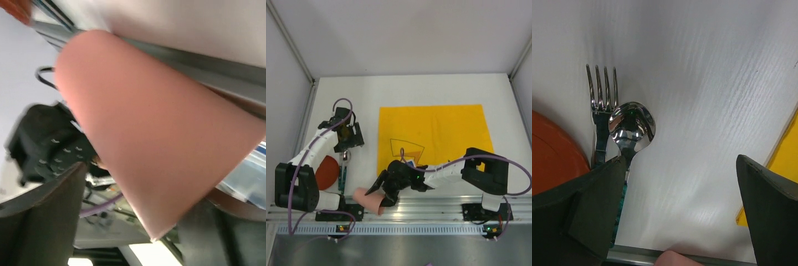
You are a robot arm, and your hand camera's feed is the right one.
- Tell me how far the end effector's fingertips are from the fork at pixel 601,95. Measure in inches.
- approx. 4 in
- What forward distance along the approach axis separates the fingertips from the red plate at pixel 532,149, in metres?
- approx. 0.04 m
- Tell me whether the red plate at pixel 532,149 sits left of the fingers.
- yep
